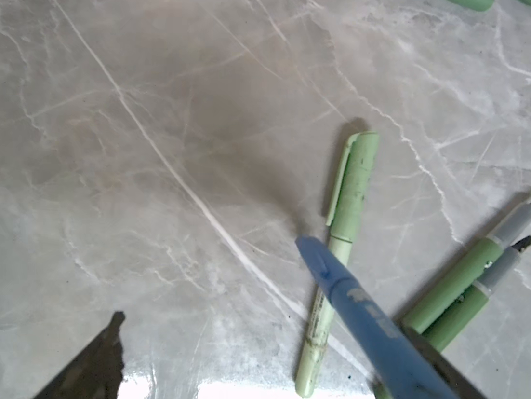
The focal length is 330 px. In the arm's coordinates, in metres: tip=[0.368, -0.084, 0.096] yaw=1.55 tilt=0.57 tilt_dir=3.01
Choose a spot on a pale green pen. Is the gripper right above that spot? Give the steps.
Pale green pen: at (320, 325)
Where the gripper would land: (242, 280)
Error right in the image ≈ 0.041 m
Error up in the image ≈ -0.022 m
Image right, in the arm's axes = (cos(yaw), sin(yaw)) = (cos(1.55), sin(1.55)) = (0.021, 1.000)
Image up, in the arm's axes = (-sin(yaw), cos(yaw)) = (-1.000, 0.021)
Move = error right × image right + error up × image up = 0.041 × (0.021, 1.000) + (-0.022) × (-1.000, 0.021) = (0.023, 0.041) m
Target = tip + move = (0.368, -0.084) + (0.023, 0.041) = (0.391, -0.043) m
Length of the move = √(0.023² + 0.041²) = 0.047 m
Lined up (within 0.02 m)? 0.047 ≥ 0.02, so no
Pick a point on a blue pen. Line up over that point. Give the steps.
Blue pen: at (373, 319)
Where the gripper would land: (242, 280)
Error right in the image ≈ 0.036 m
Error up in the image ≈ 0.007 m (measured parallel to the ground, though from here the point appears below the landing spot)
Image right, in the arm's axes = (cos(yaw), sin(yaw)) = (cos(1.55), sin(1.55)) = (0.021, 1.000)
Image up, in the arm's axes = (-sin(yaw), cos(yaw)) = (-1.000, 0.021)
Move = error right × image right + error up × image up = 0.036 × (0.021, 1.000) + 0.007 × (-1.000, 0.021) = (-0.006, 0.036) m
Target = tip + move = (0.368, -0.084) + (-0.006, 0.036) = (0.362, -0.048) m
Length of the move = √((-0.006)² + 0.036²) = 0.036 m
Lined up before moving (within 0.02 m)? 0.036 ≥ 0.02, so no
